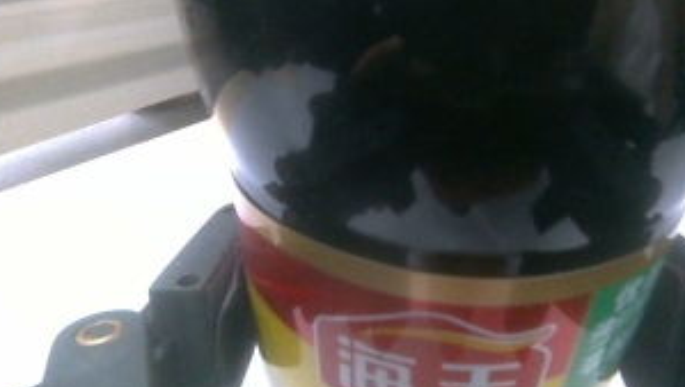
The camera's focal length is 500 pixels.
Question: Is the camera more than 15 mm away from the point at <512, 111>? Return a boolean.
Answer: true

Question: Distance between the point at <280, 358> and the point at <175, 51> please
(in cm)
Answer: 157.6 cm

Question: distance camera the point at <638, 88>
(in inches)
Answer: 1.5 in

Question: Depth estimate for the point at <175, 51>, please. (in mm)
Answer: 1504 mm

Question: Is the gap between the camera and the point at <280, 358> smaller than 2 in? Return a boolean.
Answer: false

